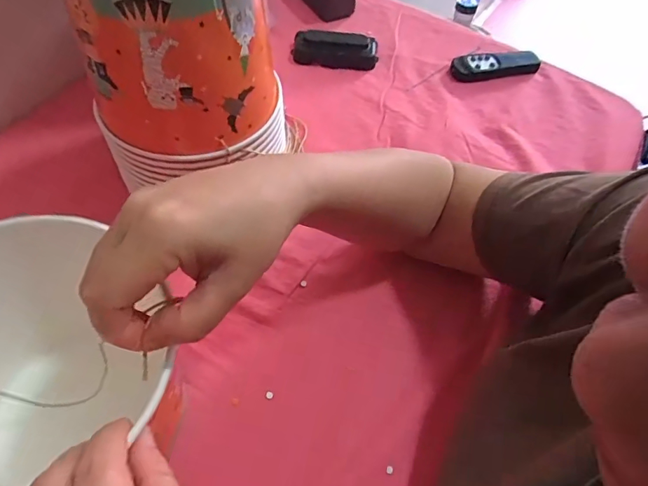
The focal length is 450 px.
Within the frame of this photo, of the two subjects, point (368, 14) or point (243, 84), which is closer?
point (243, 84)

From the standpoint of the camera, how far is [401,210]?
0.349 metres

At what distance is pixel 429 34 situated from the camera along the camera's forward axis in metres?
0.631

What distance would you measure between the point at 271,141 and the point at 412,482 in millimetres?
300

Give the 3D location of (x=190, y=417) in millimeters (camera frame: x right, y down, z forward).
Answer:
(-99, 129, 335)

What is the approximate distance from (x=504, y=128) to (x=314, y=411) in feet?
1.242

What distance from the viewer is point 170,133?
1.123 feet

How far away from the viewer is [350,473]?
330mm

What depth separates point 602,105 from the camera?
56.1 centimetres

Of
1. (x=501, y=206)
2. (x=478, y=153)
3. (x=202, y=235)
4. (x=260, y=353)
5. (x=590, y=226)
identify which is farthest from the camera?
(x=478, y=153)

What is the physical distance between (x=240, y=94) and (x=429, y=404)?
0.916 feet

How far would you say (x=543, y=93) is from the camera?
0.564 metres

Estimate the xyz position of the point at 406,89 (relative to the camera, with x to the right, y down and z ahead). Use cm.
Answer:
(10.2, -18.9, 55.4)

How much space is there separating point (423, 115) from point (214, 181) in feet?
1.223

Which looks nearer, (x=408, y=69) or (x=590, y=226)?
(x=590, y=226)

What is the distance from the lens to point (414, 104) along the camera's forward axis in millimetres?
537

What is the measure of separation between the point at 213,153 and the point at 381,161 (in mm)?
134

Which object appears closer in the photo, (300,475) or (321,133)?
(300,475)

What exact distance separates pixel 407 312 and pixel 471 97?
314mm

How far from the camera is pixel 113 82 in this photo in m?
0.319

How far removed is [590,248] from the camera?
270 mm

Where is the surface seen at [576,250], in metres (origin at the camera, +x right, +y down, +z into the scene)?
(0.157, 0.005, 0.279)

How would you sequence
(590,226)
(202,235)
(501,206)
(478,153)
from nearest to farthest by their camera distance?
(202,235), (590,226), (501,206), (478,153)
